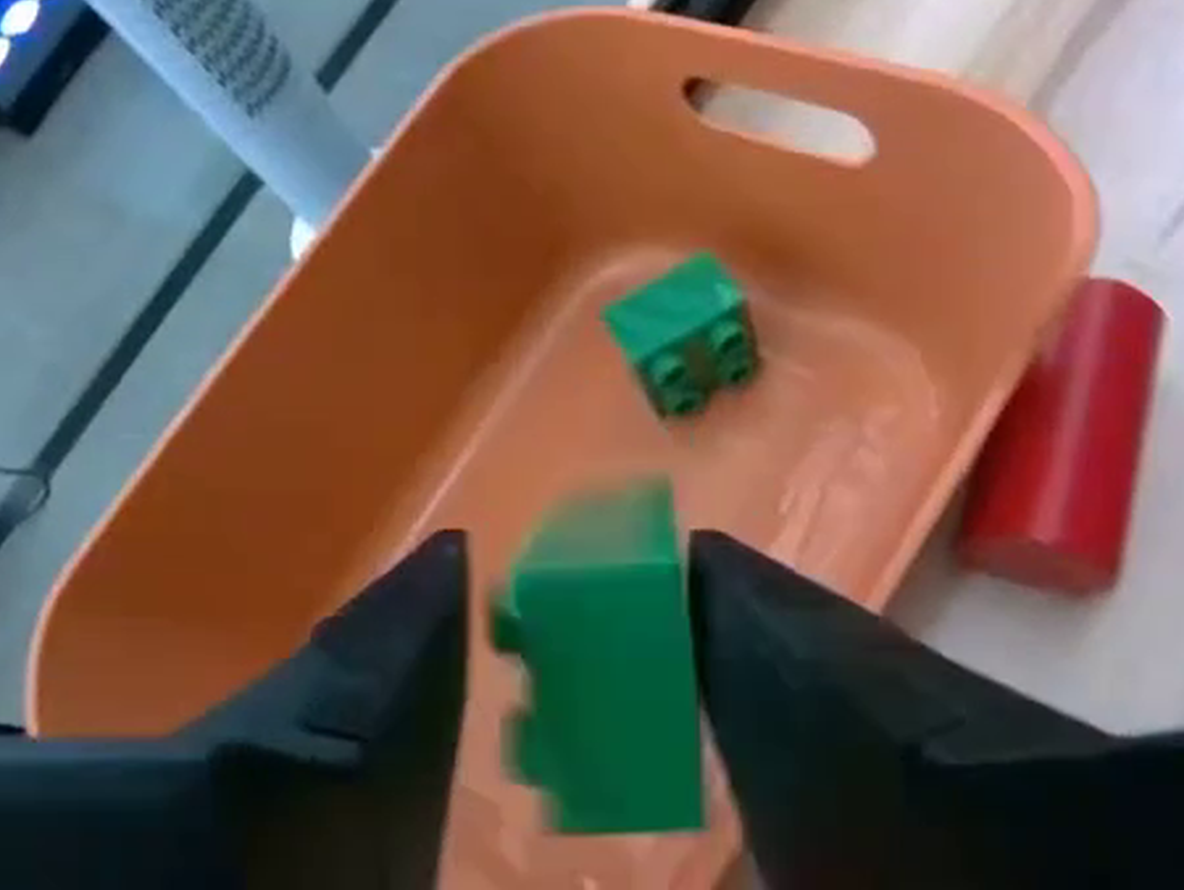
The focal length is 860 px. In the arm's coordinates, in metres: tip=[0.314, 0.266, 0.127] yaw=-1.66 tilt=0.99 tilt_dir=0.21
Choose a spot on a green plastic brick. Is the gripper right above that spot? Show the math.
Green plastic brick: pixel (598, 659)
Where the gripper would land: (586, 573)
Gap right in the image ≈ 0.004 m
Gap up in the image ≈ -0.015 m
Image right, in the arm's axes = (cos(yaw), sin(yaw)) = (cos(-1.66), sin(-1.66)) = (-0.089, -0.996)
Image up, in the arm's axes = (-sin(yaw), cos(yaw)) = (0.996, -0.089)
Move = gap right × image right + gap up × image up = 0.004 × (-0.089, -0.996) + (-0.015) × (0.996, -0.089) = (-0.015, -0.003) m
New position = tip + move = (0.314, 0.266) + (-0.015, -0.003) = (0.299, 0.263) m
Distance to move = √((-0.015)² + (-0.003)²) = 0.015 m
Lined up (within 0.02 m)? 0.015 < 0.02, so yes
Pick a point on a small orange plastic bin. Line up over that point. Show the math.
Small orange plastic bin: pixel (445, 285)
Where the gripper would land: (586, 573)
Gap right in the image ≈ -0.054 m
Gap up in the image ≈ 0.114 m
Image right, in the arm's axes = (cos(yaw), sin(yaw)) = (cos(-1.66), sin(-1.66)) = (-0.089, -0.996)
Image up, in the arm's axes = (-sin(yaw), cos(yaw)) = (0.996, -0.089)
Move = gap right × image right + gap up × image up = -0.054 × (-0.089, -0.996) + 0.114 × (0.996, -0.089) = (0.118, 0.044) m
New position = tip + move = (0.314, 0.266) + (0.118, 0.044) = (0.432, 0.310) m
Distance to move = √(0.118² + 0.044²) = 0.126 m
Lined up before moving (within 0.02 m)? 0.126 ≥ 0.02, so no
